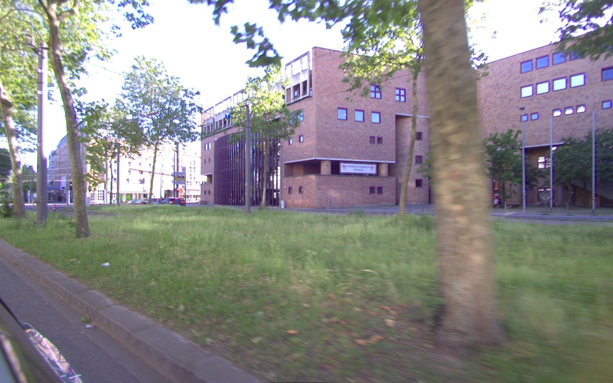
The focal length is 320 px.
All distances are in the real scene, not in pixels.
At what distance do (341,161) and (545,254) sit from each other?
35735mm

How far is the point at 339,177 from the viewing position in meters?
40.8

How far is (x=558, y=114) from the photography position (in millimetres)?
40442

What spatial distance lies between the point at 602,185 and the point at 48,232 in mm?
49221

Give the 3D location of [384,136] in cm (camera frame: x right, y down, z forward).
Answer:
(1129, -717, 4346)

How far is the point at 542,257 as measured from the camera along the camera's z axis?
259 inches

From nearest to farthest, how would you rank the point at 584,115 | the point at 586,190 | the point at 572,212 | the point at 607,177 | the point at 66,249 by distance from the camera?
the point at 66,249, the point at 572,212, the point at 607,177, the point at 586,190, the point at 584,115

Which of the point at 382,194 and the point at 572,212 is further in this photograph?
the point at 382,194

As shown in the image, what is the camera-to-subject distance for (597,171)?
2963 centimetres

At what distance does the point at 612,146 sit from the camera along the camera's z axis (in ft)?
106

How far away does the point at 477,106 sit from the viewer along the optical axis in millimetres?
2386

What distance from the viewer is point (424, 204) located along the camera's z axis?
45658 mm

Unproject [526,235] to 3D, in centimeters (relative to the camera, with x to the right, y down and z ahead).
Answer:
(616, 120, 871)

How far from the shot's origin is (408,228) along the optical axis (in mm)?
12052

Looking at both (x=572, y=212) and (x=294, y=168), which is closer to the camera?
(x=572, y=212)

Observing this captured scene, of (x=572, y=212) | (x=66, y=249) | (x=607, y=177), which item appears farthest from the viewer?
(x=607, y=177)

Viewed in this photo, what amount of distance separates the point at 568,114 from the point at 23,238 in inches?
2060

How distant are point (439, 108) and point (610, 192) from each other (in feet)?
153

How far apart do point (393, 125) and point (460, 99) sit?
1728 inches

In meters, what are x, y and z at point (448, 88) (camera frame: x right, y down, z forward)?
(1.11, -0.76, 2.43)

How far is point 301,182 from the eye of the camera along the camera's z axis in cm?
4174

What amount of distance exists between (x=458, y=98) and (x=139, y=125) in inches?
1383

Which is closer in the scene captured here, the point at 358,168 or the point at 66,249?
the point at 66,249
